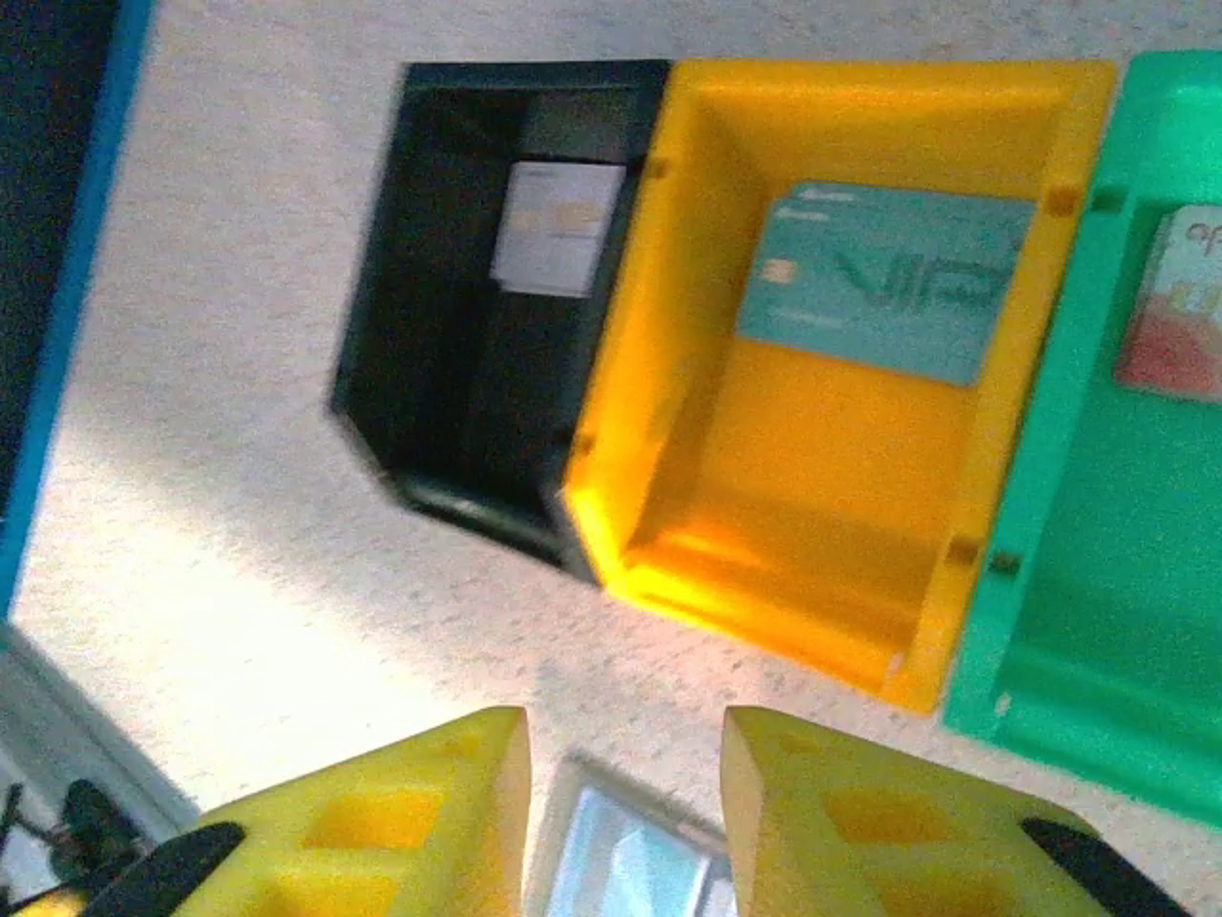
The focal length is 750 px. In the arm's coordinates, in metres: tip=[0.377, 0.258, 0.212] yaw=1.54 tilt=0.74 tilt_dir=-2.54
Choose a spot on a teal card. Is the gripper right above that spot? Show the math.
Teal card: pixel (888, 285)
Spot straight below the gripper: (863, 627)
Error right in the image ≈ 0.009 m
Error up in the image ≈ 0.116 m
Image right, in the arm's axes = (cos(yaw), sin(yaw)) = (cos(1.54), sin(1.54)) = (0.031, 1.000)
Image up, in the arm's axes = (-sin(yaw), cos(yaw)) = (-1.000, 0.031)
Move = error right × image right + error up × image up = 0.009 × (0.031, 1.000) + 0.116 × (-1.000, 0.031) = (-0.116, 0.013) m
New position = tip + move = (0.377, 0.258) + (-0.116, 0.013) = (0.261, 0.271) m
Length of the move = √((-0.116)² + 0.013²) = 0.117 m
Lined up (within 0.02 m)? 0.117 ≥ 0.02, so no
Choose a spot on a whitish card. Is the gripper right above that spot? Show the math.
Whitish card: pixel (558, 226)
Spot straight below the gripper: (863, 627)
Error right in the image ≈ -0.126 m
Error up in the image ≈ 0.166 m
Image right, in the arm's axes = (cos(yaw), sin(yaw)) = (cos(1.54), sin(1.54)) = (0.031, 1.000)
Image up, in the arm's axes = (-sin(yaw), cos(yaw)) = (-1.000, 0.031)
Move = error right × image right + error up × image up = -0.126 × (0.031, 1.000) + 0.166 × (-1.000, 0.031) = (-0.170, -0.121) m
New position = tip + move = (0.377, 0.258) + (-0.170, -0.121) = (0.207, 0.137) m
Length of the move = √((-0.170)² + (-0.121)²) = 0.209 m
Lined up (within 0.02 m)? 0.209 ≥ 0.02, so no
